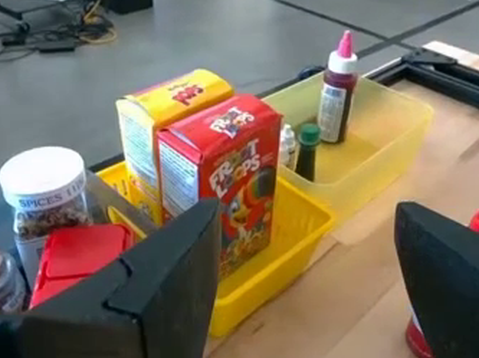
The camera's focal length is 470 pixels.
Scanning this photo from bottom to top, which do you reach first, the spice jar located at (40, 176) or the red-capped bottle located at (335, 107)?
The spice jar.
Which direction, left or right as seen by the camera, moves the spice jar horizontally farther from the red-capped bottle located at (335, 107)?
Left.
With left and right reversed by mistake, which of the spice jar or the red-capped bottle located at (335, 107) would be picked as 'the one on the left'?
The red-capped bottle.
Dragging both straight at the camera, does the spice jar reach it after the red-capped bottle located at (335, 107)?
No.
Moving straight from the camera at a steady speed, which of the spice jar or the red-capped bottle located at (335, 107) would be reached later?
The red-capped bottle.
